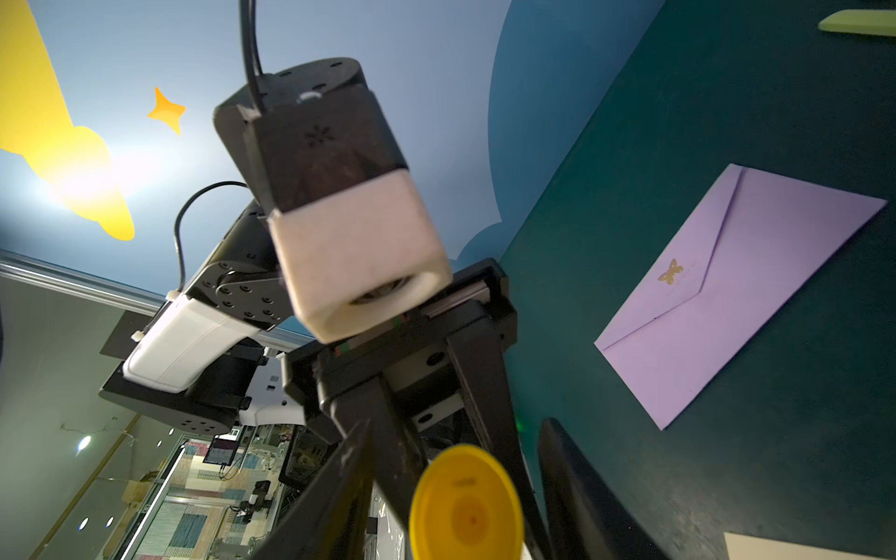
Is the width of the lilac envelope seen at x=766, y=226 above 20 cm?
No

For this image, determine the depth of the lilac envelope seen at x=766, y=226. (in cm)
26.4

